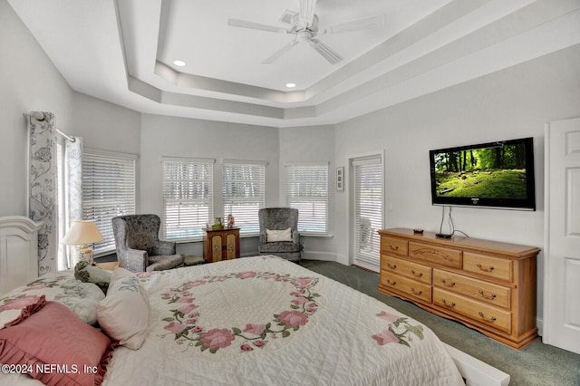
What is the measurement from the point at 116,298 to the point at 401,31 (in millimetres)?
3295

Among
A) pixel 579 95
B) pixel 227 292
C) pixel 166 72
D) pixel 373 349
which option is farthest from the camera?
pixel 166 72

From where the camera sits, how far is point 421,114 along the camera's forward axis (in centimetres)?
388

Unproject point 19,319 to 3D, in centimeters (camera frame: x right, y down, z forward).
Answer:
(-108, 50, 114)

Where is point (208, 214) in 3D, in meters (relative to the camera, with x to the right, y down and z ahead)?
(-1.50, 0.39, 5.26)

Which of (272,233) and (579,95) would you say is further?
(272,233)

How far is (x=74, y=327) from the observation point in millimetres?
1238

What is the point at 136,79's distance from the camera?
376 centimetres

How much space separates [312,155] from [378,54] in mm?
2586

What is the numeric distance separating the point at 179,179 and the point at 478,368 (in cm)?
471

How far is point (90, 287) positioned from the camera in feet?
5.45

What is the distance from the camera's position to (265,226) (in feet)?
17.4

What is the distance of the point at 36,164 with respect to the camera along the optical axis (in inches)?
91.7

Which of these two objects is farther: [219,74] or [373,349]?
[219,74]

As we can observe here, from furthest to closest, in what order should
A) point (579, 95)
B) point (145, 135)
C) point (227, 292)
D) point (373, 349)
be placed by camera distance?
point (145, 135) → point (579, 95) → point (227, 292) → point (373, 349)

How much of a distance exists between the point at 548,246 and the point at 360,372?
2449 millimetres

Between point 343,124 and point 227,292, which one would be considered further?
point 343,124

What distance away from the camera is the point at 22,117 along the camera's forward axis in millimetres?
2238

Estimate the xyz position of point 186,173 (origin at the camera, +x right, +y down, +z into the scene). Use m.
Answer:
(-1.85, -0.35, 5.06)

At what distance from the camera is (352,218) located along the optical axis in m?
5.21

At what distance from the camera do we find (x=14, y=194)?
2.15m

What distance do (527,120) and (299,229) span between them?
3875 millimetres

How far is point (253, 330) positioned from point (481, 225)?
9.63ft
